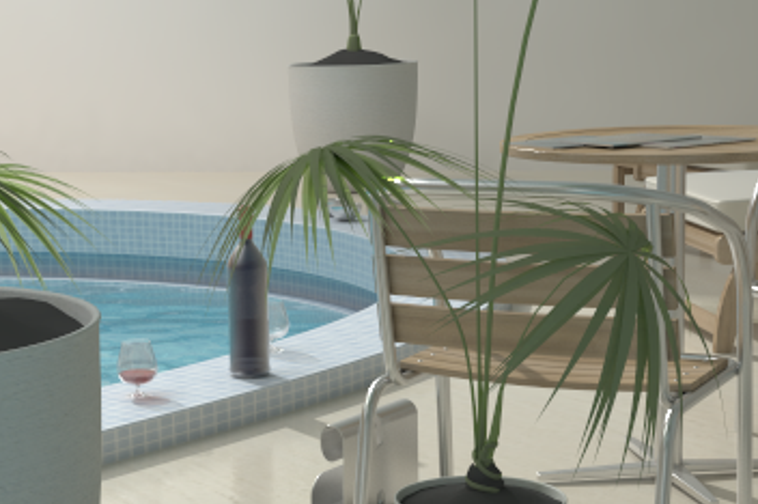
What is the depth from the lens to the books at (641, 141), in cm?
388.9
